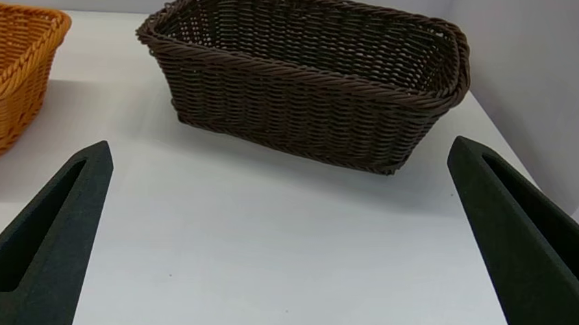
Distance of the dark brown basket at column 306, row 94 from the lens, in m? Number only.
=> 0.369
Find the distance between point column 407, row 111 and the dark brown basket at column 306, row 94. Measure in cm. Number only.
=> 8.0
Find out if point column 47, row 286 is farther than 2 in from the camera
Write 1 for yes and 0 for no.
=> 1
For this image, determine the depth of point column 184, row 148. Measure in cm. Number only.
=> 42.3
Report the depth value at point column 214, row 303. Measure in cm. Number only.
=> 29.2
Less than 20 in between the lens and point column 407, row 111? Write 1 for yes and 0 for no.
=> 1
